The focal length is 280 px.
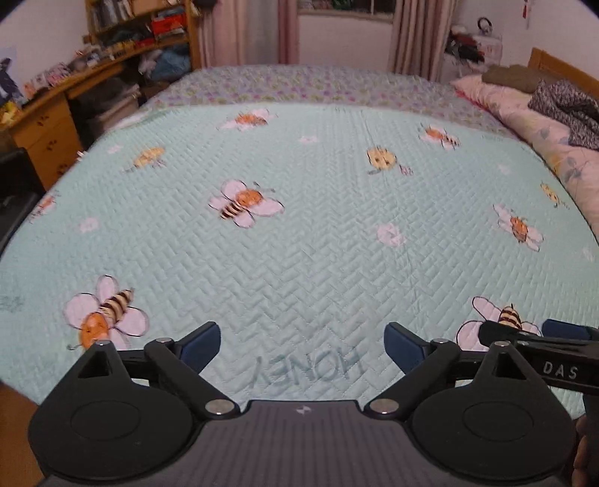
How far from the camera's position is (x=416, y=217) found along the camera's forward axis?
0.483 m

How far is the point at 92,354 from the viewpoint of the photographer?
0.074 meters

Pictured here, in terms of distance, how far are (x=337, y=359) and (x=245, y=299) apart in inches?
5.60

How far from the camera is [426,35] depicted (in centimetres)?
165.4

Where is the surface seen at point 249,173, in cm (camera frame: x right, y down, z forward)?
(-11.1, -17.6, 55.7)

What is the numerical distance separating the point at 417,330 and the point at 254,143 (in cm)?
56.2

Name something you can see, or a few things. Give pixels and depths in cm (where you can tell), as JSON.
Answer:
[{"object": "pink floral bedding", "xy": [539, 135]}, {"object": "mint quilted cover", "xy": [318, 232], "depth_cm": 44.8}, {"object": "dark speckled garment", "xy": [565, 111]}, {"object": "bed", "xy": [284, 80], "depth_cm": 110.1}, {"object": "wooden desk", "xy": [49, 127]}]

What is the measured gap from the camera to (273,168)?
57.1 cm

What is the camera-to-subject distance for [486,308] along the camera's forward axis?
355 mm

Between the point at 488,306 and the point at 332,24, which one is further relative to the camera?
the point at 332,24

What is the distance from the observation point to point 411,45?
69.55 inches

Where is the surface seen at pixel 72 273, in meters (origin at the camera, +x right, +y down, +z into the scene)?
(-0.410, 0.027, 0.374)

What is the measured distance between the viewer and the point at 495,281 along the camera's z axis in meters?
0.386

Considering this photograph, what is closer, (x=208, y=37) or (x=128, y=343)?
(x=128, y=343)

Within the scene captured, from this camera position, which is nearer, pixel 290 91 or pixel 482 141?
pixel 482 141

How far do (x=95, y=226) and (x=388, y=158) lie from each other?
67.2cm

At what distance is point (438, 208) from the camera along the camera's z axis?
50.6 cm

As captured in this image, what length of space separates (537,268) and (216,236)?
0.599m
